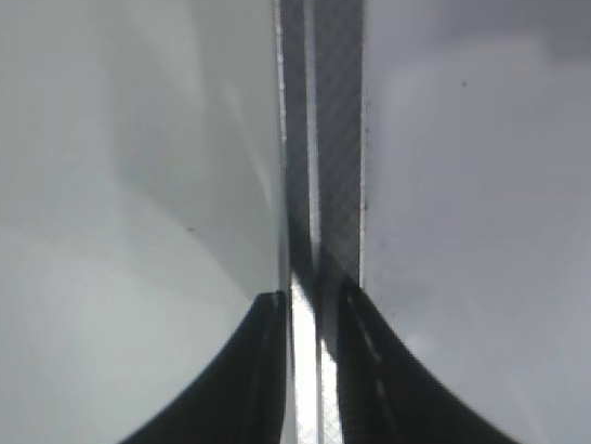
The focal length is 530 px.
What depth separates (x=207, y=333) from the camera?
0.129 m

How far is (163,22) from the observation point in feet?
0.327

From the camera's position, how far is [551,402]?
0.478 ft

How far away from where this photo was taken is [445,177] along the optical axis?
0.116 metres

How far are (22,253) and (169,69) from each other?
5.2cm

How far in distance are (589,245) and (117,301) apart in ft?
0.363

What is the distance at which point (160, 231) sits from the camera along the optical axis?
11.8 centimetres

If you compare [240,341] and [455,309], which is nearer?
[240,341]

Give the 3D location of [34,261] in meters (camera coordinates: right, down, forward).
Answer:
(-0.057, 0.008, 0.119)

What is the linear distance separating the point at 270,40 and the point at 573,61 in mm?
62

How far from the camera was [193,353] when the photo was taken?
0.131 meters

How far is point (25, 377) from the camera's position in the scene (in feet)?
0.430

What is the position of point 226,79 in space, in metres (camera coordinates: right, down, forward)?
(-0.014, -0.028, 0.105)

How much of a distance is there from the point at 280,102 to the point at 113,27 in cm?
3.5

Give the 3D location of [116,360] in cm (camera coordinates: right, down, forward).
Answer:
(-4.3, 3.3, 13.1)

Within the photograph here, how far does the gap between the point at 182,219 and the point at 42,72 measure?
4.0 cm

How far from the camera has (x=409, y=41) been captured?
104mm

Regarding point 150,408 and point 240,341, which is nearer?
point 240,341

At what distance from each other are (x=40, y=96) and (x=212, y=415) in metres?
0.070

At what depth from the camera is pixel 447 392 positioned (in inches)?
3.15
